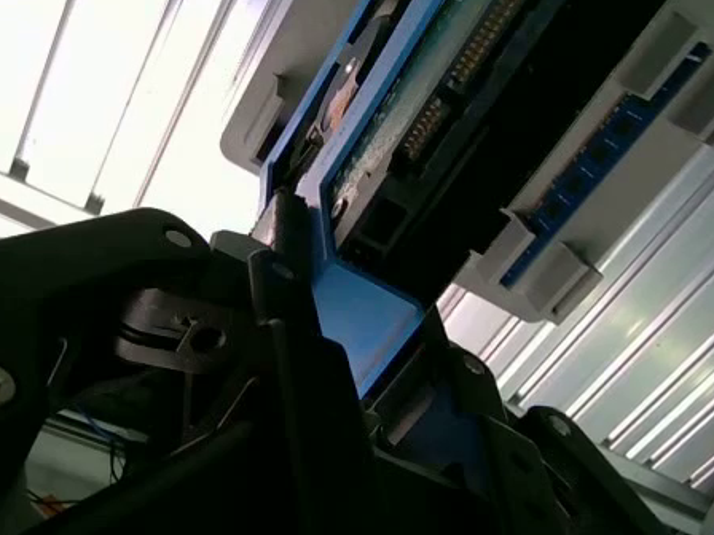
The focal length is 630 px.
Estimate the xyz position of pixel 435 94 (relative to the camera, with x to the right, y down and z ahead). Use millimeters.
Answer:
(14, -32, 120)

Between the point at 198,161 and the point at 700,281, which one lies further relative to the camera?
the point at 700,281

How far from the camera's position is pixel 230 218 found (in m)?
0.329

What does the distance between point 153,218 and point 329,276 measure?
0.035 metres

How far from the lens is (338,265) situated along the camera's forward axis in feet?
0.405

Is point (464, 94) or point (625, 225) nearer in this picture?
point (464, 94)

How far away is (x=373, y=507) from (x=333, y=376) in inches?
0.86

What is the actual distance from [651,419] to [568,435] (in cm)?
34.6

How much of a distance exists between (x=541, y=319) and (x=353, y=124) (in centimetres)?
24.5

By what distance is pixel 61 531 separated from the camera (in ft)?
0.187

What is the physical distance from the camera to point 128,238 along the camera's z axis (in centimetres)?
10.0

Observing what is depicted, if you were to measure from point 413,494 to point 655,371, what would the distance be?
0.365 meters

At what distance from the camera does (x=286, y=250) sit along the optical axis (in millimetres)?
125

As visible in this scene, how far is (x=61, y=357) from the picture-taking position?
87 millimetres

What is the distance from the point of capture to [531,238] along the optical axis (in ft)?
1.042

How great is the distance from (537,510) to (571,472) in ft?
0.099

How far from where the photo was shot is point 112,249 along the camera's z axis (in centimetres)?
9.6

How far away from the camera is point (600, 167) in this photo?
1.002 ft

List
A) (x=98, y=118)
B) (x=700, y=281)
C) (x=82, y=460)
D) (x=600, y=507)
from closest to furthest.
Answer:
1. (x=600, y=507)
2. (x=98, y=118)
3. (x=700, y=281)
4. (x=82, y=460)

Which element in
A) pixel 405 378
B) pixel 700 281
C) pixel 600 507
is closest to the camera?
pixel 600 507

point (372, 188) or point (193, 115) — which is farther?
point (193, 115)

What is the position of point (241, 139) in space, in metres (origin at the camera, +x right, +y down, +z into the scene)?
(-0.055, -0.060, 0.298)

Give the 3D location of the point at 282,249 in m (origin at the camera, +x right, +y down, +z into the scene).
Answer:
(-0.015, -0.004, 0.125)
